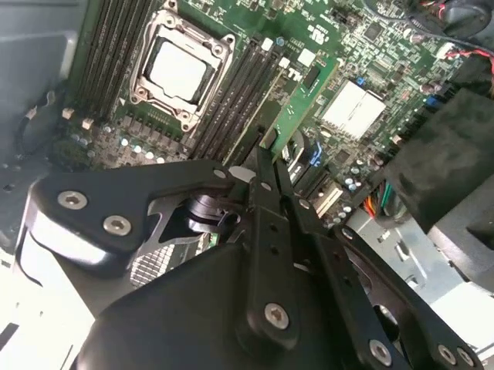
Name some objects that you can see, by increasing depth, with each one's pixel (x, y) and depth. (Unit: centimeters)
1. silver CPU processor: [180, 68], 27.6 cm
2. green motherboard: [336, 88], 28.5 cm

